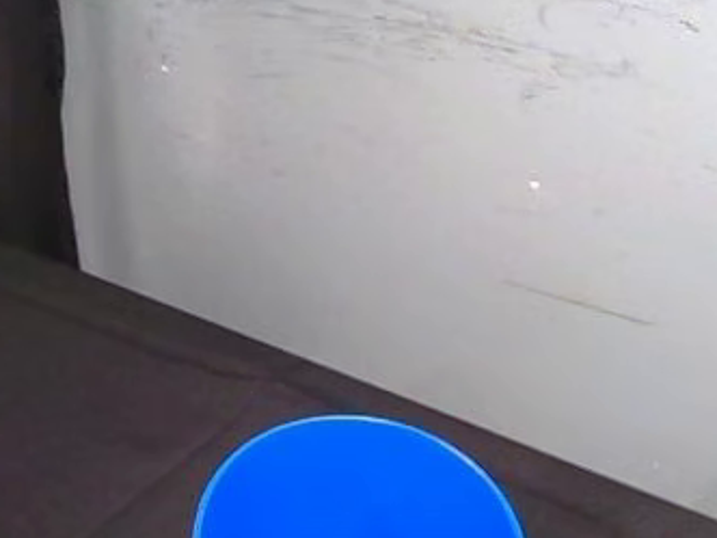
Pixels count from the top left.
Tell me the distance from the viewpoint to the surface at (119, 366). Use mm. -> 505
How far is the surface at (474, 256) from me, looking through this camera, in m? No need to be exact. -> 0.74
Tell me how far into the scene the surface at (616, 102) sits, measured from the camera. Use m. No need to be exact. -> 0.63
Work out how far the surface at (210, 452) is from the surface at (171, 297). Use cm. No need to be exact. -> 57
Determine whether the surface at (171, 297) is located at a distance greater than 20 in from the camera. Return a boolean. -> true
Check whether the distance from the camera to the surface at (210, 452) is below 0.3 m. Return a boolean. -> false
